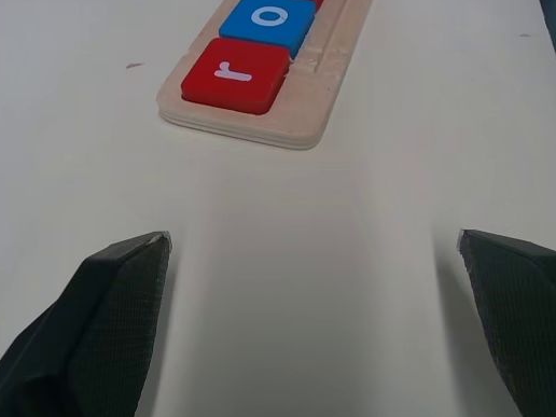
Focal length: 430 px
Say the depth of the point at column 442, row 209. Use centimeters.

12.8

For this image, determine the depth of the point at column 502, row 237. Use centimeters.

9.0

What is the depth value of the point at column 517, row 224 in centimeters?

12.4

How far is the point at column 130, row 61 from me, looking through this camera in centimeters?

17.4

nearer the camera? the point at column 392, row 56 or the point at column 394, row 202

point at column 394, row 202

What depth would a depth sensor at the camera report for the point at column 460, row 306 in centimeters?

11.0

